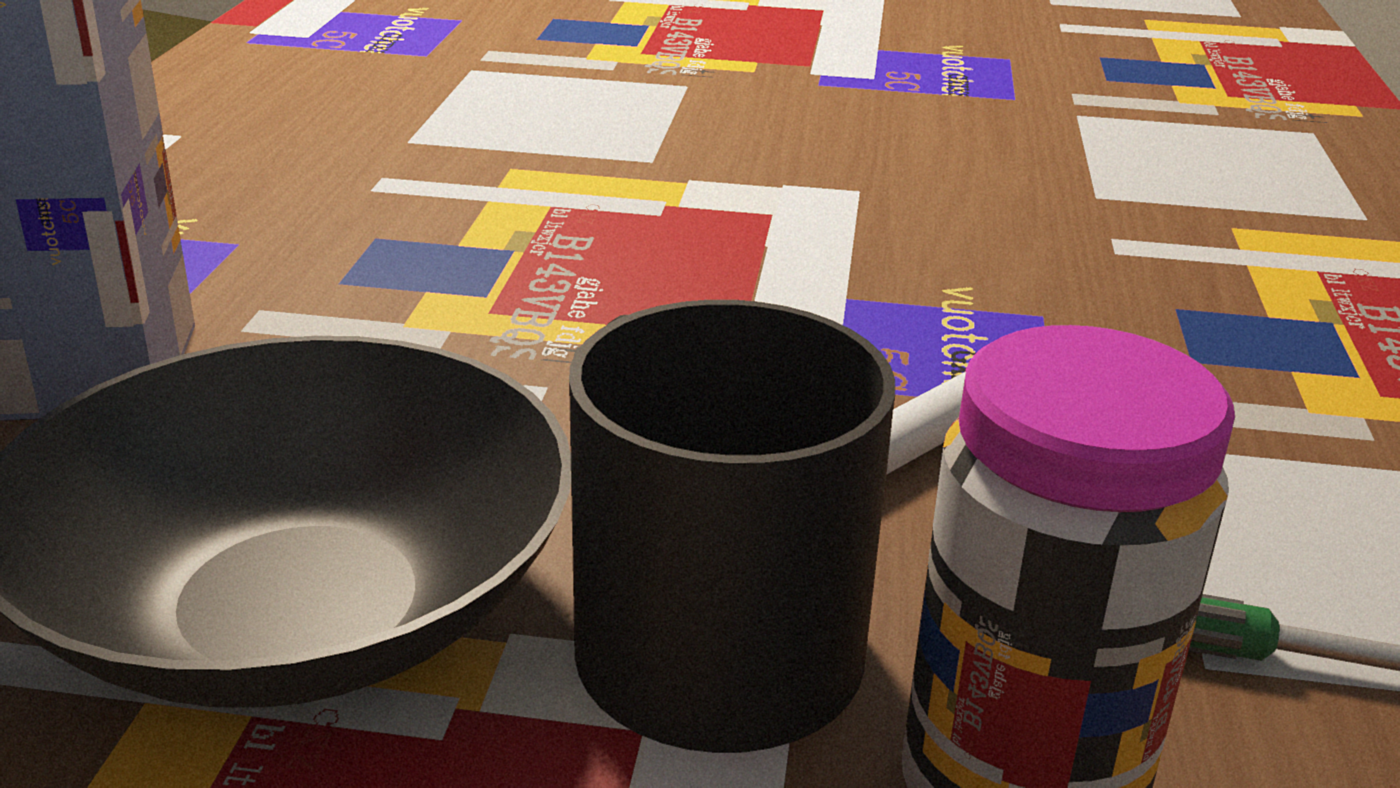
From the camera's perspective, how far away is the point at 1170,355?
320 millimetres

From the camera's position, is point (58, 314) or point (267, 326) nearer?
point (58, 314)

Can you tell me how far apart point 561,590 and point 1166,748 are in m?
0.175

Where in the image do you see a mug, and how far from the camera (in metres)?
(726, 545), 0.344 metres

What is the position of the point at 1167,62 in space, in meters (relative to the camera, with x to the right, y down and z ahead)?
(0.286, -0.203, 0.893)

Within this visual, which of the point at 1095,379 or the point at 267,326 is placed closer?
the point at 1095,379

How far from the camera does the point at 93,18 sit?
44.7cm

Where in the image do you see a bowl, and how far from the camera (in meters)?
[276,516], 0.454 meters

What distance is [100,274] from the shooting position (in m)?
0.481

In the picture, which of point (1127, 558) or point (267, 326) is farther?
point (267, 326)

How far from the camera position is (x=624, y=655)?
373mm

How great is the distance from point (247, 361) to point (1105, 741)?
0.286 meters

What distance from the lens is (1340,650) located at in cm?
40.5

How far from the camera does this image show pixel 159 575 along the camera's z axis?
426 mm

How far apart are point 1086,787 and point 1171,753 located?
0.218ft

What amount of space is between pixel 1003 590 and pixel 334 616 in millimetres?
200

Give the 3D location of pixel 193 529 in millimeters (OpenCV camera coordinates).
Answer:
(-154, 41, 443)

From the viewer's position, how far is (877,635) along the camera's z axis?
1.378ft

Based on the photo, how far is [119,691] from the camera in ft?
1.284
